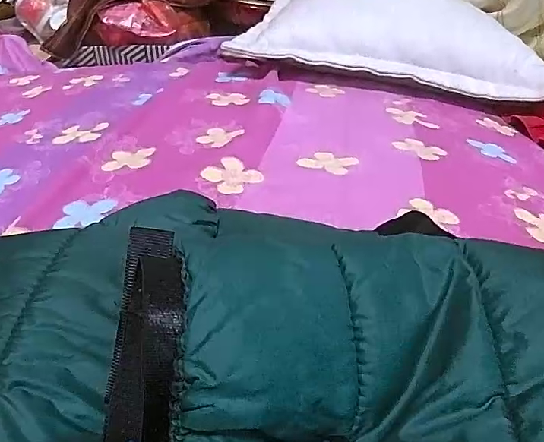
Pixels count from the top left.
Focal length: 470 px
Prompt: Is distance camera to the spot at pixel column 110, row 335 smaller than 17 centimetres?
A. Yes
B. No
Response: A

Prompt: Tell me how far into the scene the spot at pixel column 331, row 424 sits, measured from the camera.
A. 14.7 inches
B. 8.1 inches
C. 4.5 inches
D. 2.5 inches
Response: C

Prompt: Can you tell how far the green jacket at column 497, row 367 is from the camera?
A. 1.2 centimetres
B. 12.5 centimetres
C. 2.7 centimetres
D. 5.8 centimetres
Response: B

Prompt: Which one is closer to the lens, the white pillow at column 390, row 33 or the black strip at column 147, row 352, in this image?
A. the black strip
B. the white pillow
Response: A

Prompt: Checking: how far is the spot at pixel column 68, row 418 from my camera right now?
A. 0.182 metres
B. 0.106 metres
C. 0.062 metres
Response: B

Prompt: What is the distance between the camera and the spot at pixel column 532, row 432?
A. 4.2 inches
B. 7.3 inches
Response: A

